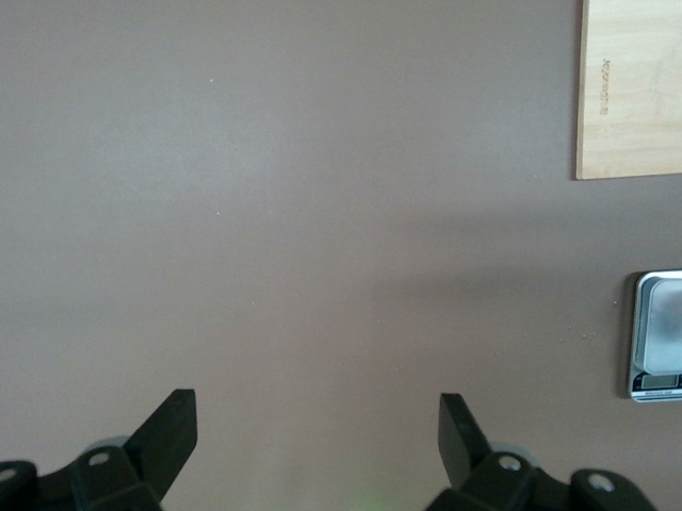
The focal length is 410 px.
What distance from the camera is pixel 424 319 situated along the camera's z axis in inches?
24.15

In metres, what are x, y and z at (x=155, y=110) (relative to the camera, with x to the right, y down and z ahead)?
(-0.255, -0.202, 0.552)

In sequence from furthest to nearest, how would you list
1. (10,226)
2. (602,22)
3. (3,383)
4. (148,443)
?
(3,383) > (10,226) > (602,22) > (148,443)

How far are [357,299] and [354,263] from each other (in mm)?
54

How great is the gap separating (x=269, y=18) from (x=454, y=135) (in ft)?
0.952

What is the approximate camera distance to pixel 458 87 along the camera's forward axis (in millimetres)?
556

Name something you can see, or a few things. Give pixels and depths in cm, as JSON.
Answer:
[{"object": "scale", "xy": [656, 335], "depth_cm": 58.5}]

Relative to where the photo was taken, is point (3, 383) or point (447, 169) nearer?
point (447, 169)

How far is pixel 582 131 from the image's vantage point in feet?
1.850

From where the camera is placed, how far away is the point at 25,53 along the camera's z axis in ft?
1.756

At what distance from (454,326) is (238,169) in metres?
0.386

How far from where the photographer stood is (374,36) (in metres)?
0.542

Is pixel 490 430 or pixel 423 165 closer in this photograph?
pixel 423 165

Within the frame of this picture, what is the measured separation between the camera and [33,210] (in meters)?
0.571

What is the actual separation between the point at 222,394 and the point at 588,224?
1.964 feet

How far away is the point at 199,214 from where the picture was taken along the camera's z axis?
0.578 m

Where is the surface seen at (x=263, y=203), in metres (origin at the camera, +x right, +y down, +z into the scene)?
(-0.113, -0.079, 0.578)

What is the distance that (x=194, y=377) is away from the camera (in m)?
0.622
